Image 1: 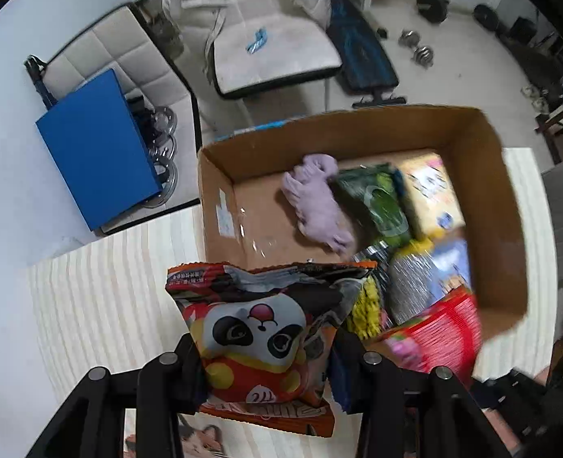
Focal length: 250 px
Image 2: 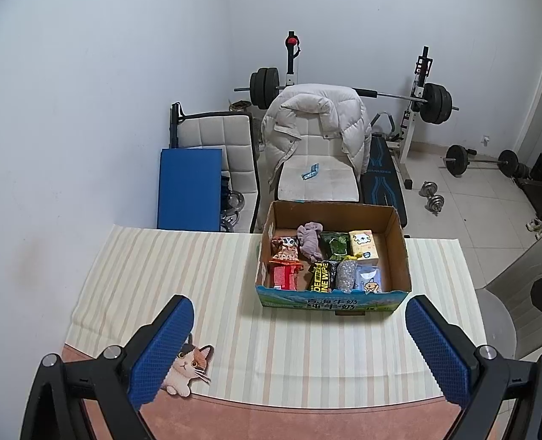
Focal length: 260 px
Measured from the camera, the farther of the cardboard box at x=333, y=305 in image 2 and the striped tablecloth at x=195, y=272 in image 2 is the striped tablecloth.
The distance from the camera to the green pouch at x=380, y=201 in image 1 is 0.261 m.
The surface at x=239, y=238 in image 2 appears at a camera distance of 0.739 m.
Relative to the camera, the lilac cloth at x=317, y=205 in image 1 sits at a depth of 0.263 m.
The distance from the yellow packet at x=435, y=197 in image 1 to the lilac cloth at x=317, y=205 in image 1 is 0.140 m.
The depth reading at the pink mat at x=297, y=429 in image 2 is 0.393 m.
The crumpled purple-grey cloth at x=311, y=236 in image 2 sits 0.656 m from the camera.
